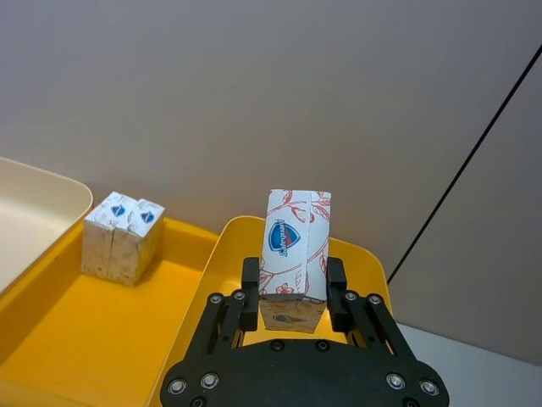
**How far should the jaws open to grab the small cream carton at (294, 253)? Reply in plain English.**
My estimate is 3.1 cm.

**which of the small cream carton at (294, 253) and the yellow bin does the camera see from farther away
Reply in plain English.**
My answer is the yellow bin.

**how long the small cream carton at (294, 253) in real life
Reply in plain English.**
I'd say 7.7 cm.

